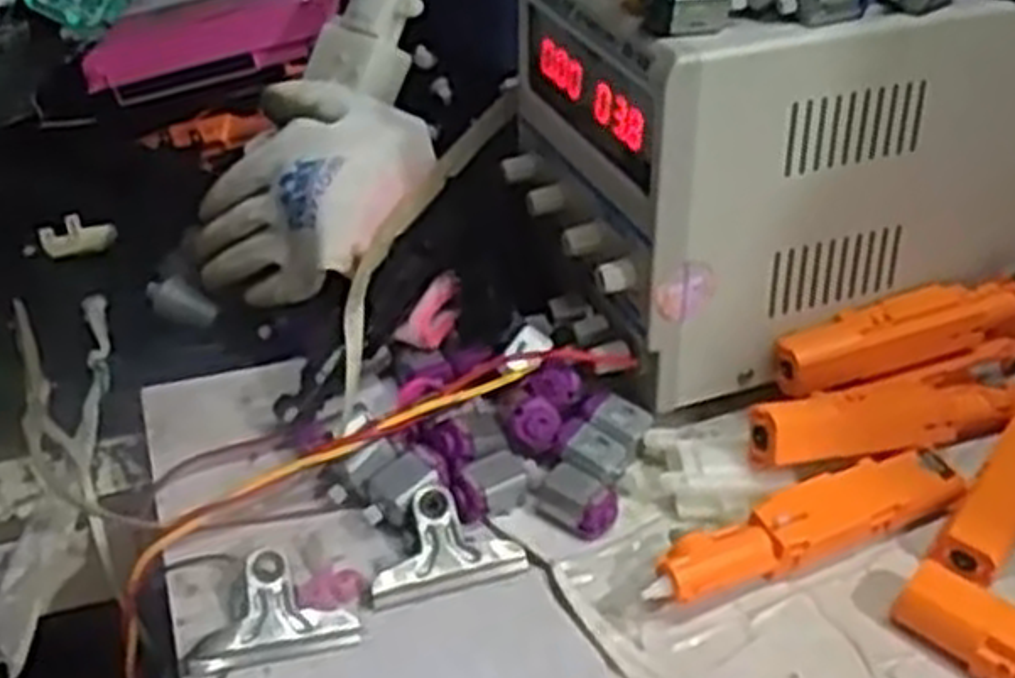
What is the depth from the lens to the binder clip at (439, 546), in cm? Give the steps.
Opposite edges: (369, 593), (526, 553)
Real span across the line of sight ≈ 5.6 cm
Span in the image = √((526 − 369)² + (593 − 553)²) = 162 px
Focal length ≈ 1260 px
Distance from the camera = focal length × real span ÷ span in the image = 1260 × 5.6 ÷ 162 = 43.6 cm
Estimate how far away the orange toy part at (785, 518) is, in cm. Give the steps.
Opposite edges: (644, 592), (954, 469)
Real span across the line of sight ≈ 11.6 cm
Span in the image = √((954 − 644)² + (592 − 469)²) = 334 px
Distance from the camera = focal length × real span ÷ span in the image = 1260 × 11.6 ÷ 334 = 43.8 cm
